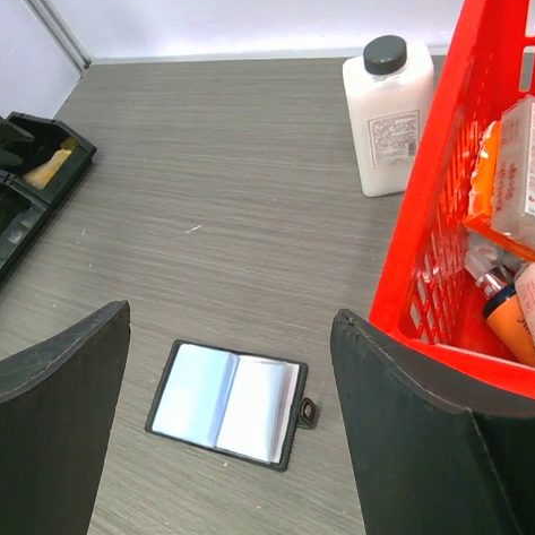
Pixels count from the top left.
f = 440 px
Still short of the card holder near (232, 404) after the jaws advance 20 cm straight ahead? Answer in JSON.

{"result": false}

